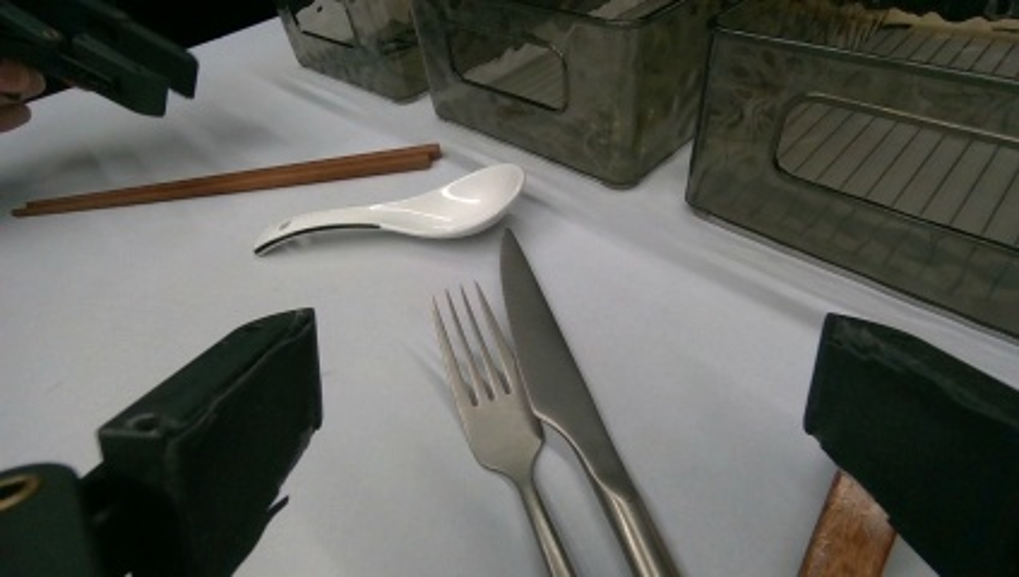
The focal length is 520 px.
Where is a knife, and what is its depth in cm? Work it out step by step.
Position in the image: (563, 407)
Edges: (549, 423), (592, 402)
Size in pixels = √((592 − 549)² + (423 − 402)²) = 48 px
Real size ≈ 1.5 cm
Depth = focal length × real size / size in pixels = 520 × 1.5 / 48 = 16.2 cm
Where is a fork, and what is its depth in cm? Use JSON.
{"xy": [493, 405], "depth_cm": 17.1}
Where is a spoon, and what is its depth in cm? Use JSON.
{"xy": [455, 210], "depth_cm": 23.3}
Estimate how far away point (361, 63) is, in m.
0.35
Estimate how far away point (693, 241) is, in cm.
21.6
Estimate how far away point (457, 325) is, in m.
0.20
